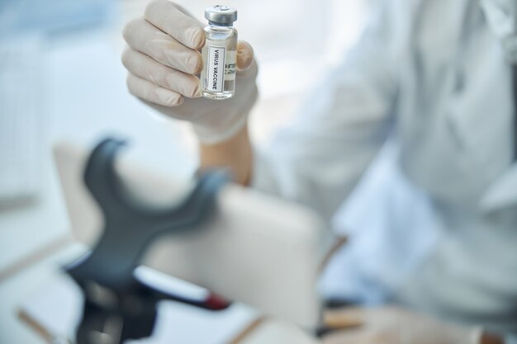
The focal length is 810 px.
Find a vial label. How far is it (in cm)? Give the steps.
Position in the image: (215, 68)
Opposite edges: (215, 91), (217, 46)
Size in the image = sqrt((217 - 215)^2 + (91 - 46)^2) = 45 px
Real size ≈ 2.8 cm
Distance = focal length * real size / size in the image = 810 * 2.8 / 45 = 50.4 cm
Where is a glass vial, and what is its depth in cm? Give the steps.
Position in the image: (220, 53)
Opposite edges: (217, 98), (221, 6)
Size in the image = sqrt((221 - 217)^2 + (98 - 6)^2) = 92 px
Real size ≈ 5.9 cm
Distance = focal length * real size / size in the image = 810 * 5.9 / 92 = 51.9 cm
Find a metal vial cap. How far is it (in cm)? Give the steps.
Position in the image: (220, 15)
Opposite edges: (205, 12), (236, 16)
Size in the image = sqrt((236 - 205)^2 + (16 - 12)^2) = 31 px
Real size ≈ 2.0 cm
Distance = focal length * real size / size in the image = 810 * 2.0 / 31 = 52.3 cm
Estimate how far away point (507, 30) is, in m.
0.742
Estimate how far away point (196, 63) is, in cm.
53.0
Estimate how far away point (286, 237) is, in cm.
54.7
